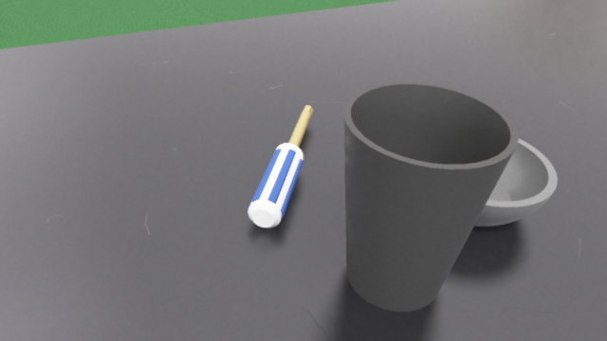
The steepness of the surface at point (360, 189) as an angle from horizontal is 84 deg.
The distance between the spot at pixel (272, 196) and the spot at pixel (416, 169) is 0.117m.
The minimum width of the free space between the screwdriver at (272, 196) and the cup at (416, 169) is 0.042m.
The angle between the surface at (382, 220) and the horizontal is 84 deg.
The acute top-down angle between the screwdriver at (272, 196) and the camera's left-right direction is 78 deg.
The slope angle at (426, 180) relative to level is 83 deg.
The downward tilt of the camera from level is 36 deg.
